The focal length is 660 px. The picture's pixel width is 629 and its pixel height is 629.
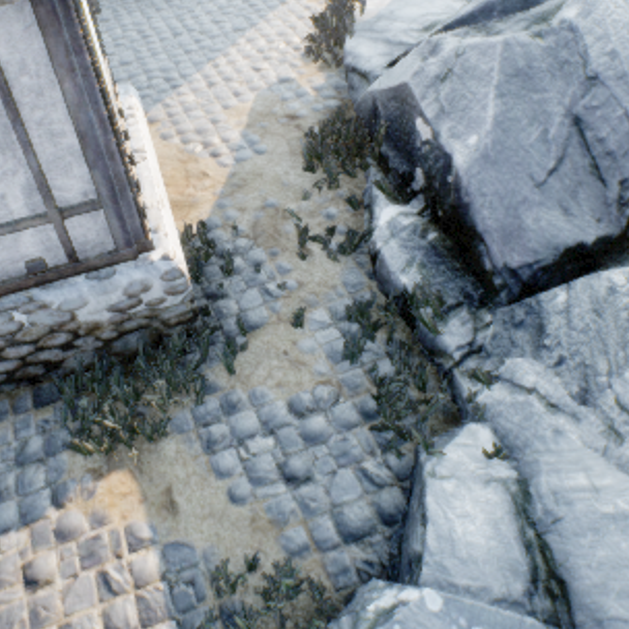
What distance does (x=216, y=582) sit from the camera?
4699 mm

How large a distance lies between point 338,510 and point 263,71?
6513 millimetres

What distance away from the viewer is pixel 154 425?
5.49 m

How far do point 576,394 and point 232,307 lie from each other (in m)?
2.91

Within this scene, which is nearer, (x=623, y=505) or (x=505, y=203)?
(x=623, y=505)

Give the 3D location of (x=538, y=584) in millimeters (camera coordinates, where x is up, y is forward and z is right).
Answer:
(-1540, 4689, 1280)

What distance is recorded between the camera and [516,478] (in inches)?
202

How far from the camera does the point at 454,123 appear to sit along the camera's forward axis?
6.35m

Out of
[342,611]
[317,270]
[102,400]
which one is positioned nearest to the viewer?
[342,611]

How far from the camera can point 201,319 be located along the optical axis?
6266 mm

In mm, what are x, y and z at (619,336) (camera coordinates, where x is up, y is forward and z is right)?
(-83, 5633, 2253)

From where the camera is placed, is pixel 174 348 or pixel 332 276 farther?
pixel 332 276

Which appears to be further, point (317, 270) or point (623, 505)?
point (317, 270)

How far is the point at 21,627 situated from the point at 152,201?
135 inches

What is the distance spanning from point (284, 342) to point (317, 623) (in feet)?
7.38

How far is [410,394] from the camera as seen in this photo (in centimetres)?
579

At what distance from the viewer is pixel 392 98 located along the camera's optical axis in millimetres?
7341

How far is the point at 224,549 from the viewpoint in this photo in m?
5.05

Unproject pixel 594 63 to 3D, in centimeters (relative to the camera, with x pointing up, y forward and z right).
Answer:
(247, 656, 266)

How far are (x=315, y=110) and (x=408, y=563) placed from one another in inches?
224

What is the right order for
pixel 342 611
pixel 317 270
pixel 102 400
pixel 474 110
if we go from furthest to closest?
pixel 317 270 > pixel 474 110 > pixel 102 400 > pixel 342 611

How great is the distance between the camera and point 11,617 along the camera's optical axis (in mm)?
4778

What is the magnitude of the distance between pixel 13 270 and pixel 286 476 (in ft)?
8.93
